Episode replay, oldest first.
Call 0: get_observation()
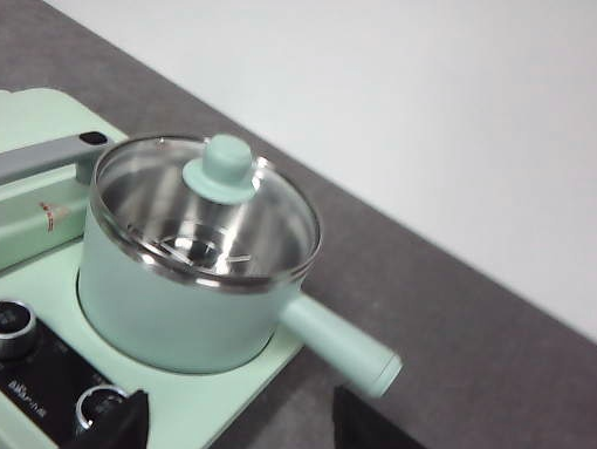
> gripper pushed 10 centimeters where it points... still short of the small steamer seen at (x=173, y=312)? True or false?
true
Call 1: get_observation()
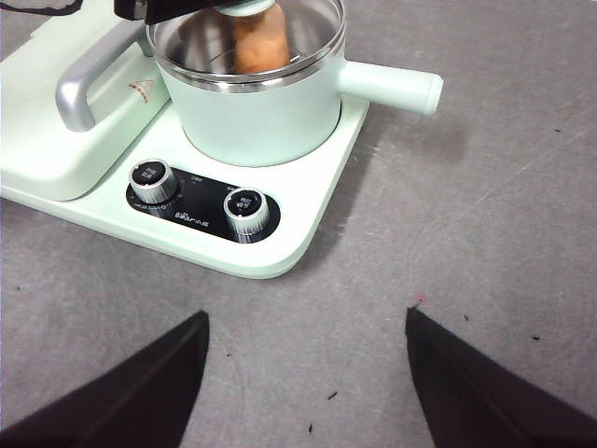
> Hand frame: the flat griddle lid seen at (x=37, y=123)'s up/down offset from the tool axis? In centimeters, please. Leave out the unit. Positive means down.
-2.2
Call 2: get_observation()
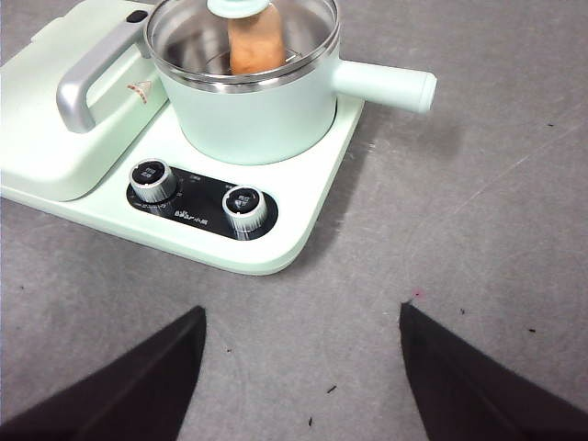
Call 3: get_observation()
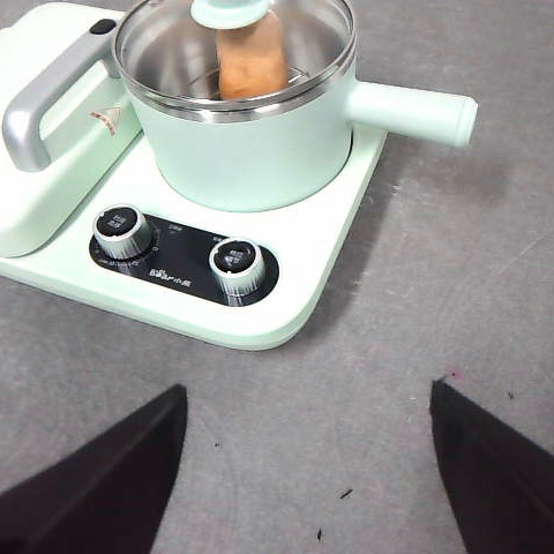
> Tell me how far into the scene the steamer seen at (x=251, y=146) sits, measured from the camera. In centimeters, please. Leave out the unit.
32.1
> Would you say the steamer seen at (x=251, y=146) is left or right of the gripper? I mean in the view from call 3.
left
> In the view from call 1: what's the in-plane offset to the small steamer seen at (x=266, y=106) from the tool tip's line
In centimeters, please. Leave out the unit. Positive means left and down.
[3.0, -3.9]
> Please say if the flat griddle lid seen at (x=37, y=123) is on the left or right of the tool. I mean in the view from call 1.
left
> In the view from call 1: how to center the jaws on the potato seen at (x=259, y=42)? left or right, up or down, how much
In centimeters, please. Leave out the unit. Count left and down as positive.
[3.7, -8.4]
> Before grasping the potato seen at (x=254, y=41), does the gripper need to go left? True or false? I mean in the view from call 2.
true
